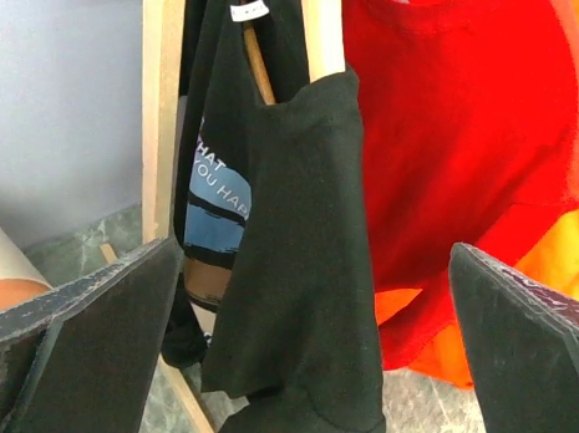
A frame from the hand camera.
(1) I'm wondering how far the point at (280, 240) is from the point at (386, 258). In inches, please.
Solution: Approximately 8.4 in
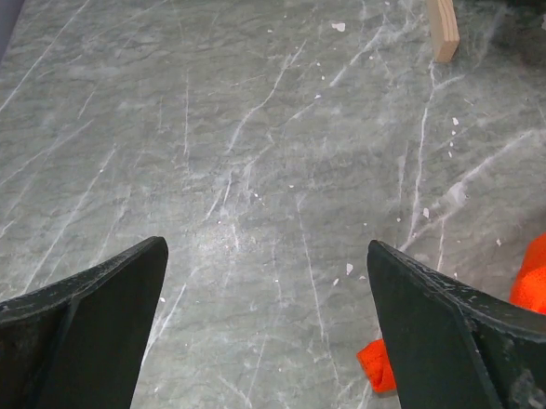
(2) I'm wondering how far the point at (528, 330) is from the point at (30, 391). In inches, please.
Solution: Approximately 3.5 in
